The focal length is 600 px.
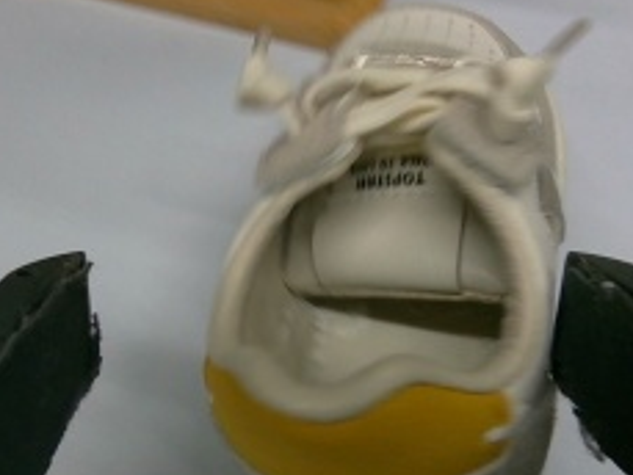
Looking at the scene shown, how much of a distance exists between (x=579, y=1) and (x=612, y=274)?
233 mm

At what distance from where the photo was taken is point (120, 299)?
0.533ft

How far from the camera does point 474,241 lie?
3.60 inches

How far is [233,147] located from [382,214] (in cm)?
11.6

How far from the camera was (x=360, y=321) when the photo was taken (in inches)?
3.85

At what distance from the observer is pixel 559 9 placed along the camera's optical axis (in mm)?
270

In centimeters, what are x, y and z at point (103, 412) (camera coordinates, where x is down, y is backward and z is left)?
(4.3, -14.4, 5.3)

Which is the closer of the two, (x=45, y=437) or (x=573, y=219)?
(x=45, y=437)

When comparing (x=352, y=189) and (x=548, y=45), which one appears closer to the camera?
(x=352, y=189)

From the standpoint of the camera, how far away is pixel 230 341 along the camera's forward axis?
0.280ft

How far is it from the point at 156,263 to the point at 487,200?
10.9 cm

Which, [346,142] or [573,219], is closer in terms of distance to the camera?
[346,142]

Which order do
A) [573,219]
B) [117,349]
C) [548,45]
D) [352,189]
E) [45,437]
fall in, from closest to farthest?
[45,437] < [352,189] < [117,349] < [573,219] < [548,45]

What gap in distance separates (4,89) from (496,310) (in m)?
0.187

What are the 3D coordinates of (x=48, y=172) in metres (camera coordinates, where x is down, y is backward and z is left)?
(-0.021, -0.185, 0.086)

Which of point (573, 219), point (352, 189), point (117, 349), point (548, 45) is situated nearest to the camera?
point (352, 189)

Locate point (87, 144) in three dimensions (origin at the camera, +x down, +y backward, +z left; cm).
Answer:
(-3.1, -19.4, 7.6)

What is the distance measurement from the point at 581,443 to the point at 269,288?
0.344 ft

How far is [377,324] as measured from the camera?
9.8cm

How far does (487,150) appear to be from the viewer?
3.48 inches

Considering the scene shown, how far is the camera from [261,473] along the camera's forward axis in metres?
0.092

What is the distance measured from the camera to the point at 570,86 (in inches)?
9.44
